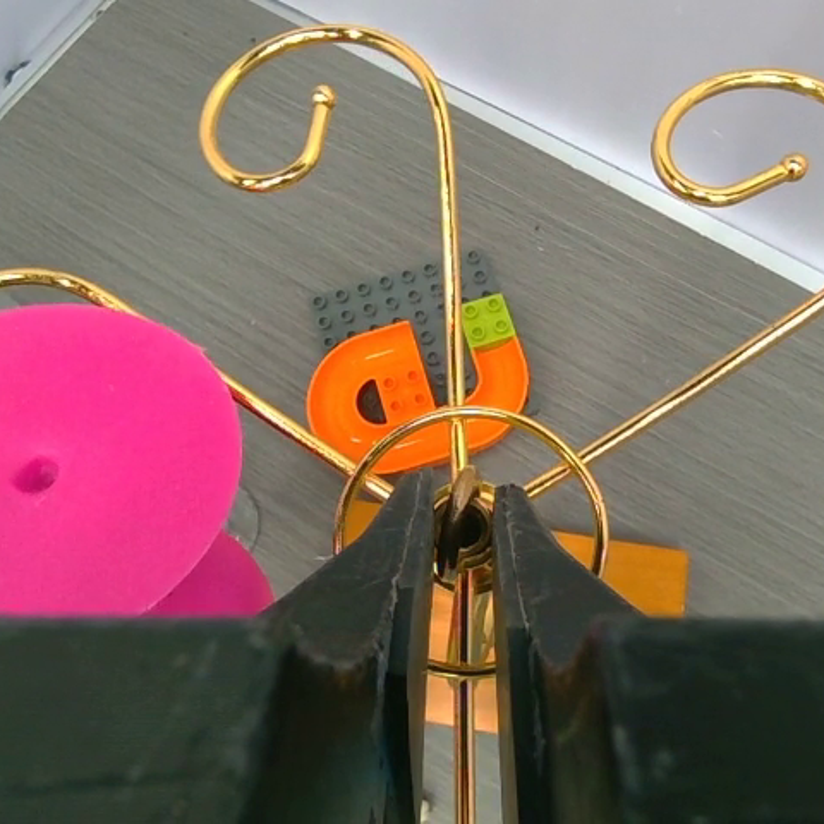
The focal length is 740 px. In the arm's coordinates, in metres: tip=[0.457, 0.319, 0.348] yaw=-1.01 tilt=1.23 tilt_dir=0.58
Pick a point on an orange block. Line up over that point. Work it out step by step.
Orange block: pixel (409, 387)
Going straight down, the gripper lands at: (464, 498)
Gap right in the picture: about -0.052 m
Gap up in the picture: about 0.143 m
Picture right, in the arm's axes = (cos(yaw), sin(yaw)) = (cos(-1.01), sin(-1.01)) = (0.532, -0.847)
Picture up, in the arm's axes = (-sin(yaw), cos(yaw)) = (0.847, 0.532)
Move = gap right * picture right + gap up * picture up = -0.052 * (0.532, -0.847) + 0.143 * (0.847, 0.532) = (0.093, 0.120) m
Goal = tip + move = (0.457, 0.319) + (0.093, 0.120) = (0.550, 0.439) m
Length of the move = sqrt(0.093^2 + 0.120^2) = 0.152 m
Lined up already (within 0.02 m)? 0.152 >= 0.02, so no
